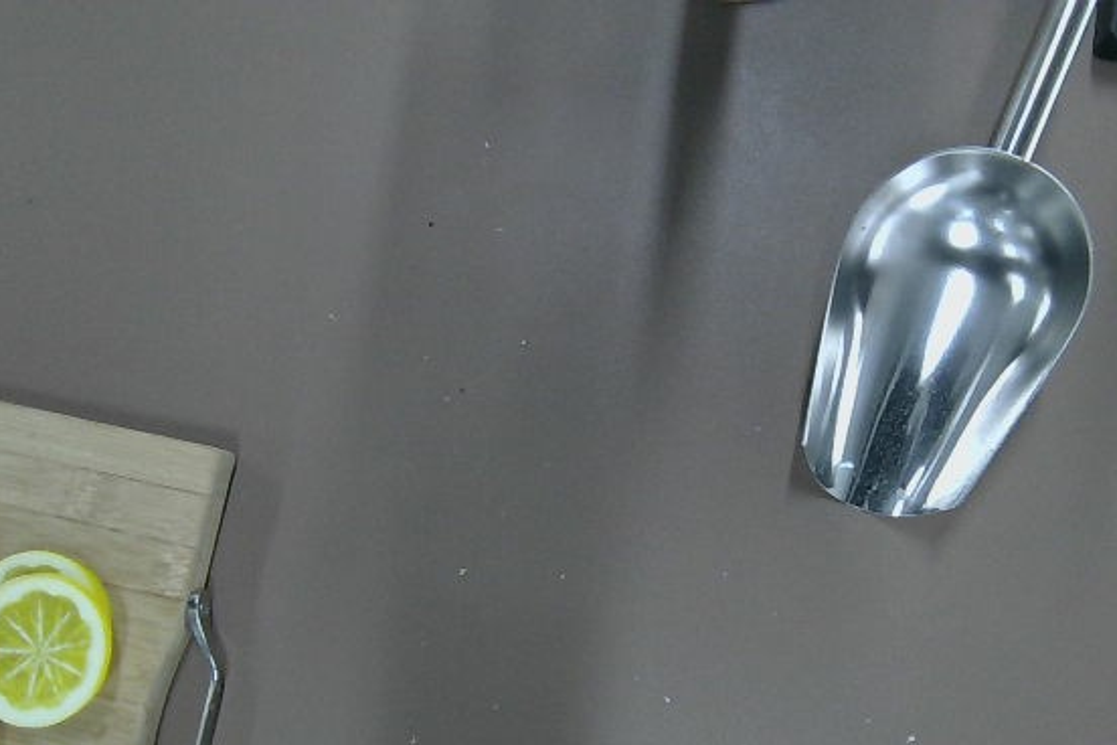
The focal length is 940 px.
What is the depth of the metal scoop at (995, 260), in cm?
37.9
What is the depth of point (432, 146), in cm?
42.3
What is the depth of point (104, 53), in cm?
43.0
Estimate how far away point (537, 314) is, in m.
0.415
